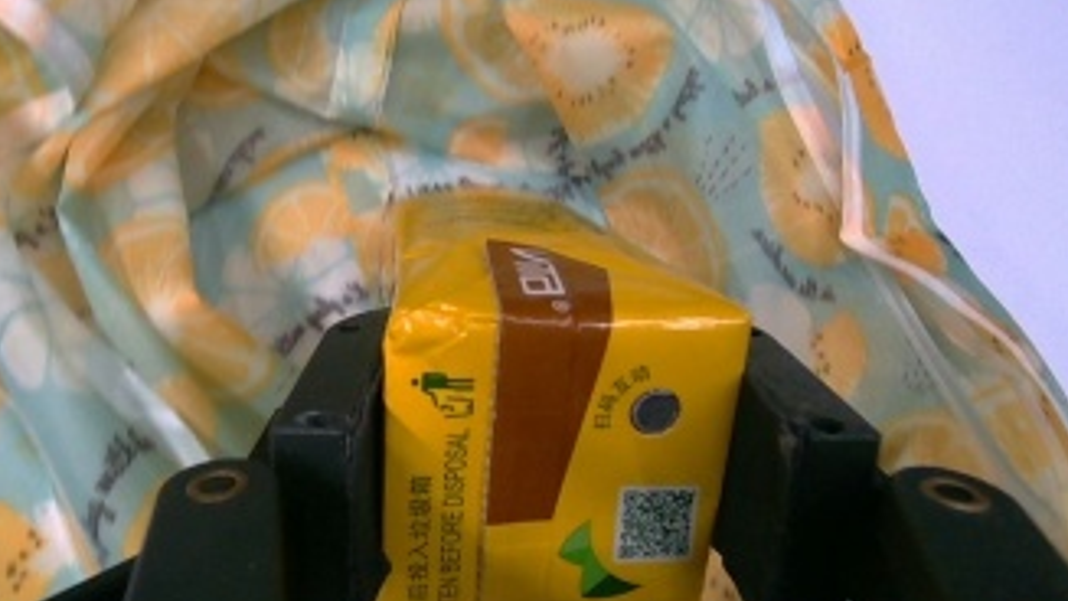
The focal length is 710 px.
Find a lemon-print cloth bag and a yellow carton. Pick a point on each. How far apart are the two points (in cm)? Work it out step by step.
Lemon-print cloth bag: pixel (122, 135), depth ≈ 15.5 cm
Yellow carton: pixel (563, 351), depth ≈ 7.8 cm
Difference across the image ≈ 9.6 cm
Depth difference = 15.5 − 7.8 = 7.7 cm
Total distance = √(difference across the image² + depth difference²) = √(9.6² + 7.7²) = 12.3 cm
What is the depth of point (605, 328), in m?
0.078
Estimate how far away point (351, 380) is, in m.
0.082
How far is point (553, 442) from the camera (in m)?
0.081
